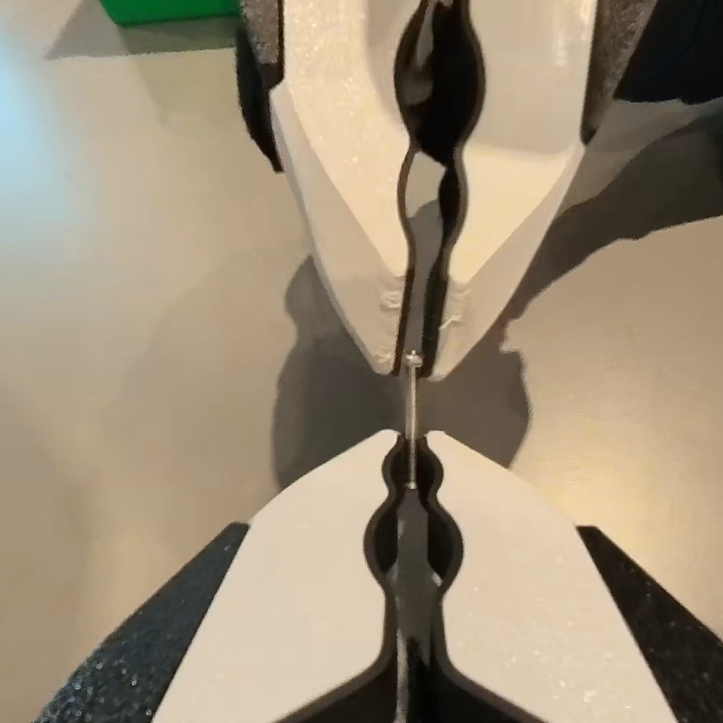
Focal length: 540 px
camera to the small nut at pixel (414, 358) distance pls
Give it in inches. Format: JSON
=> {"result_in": 4.7}
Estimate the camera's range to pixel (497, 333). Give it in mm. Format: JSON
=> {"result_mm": 224}
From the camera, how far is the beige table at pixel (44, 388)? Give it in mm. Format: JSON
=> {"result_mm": 254}
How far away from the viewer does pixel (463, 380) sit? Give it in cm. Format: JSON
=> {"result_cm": 21.3}
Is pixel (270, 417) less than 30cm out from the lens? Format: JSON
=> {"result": true}
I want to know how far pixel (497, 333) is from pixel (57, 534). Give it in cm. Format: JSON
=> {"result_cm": 18.6}
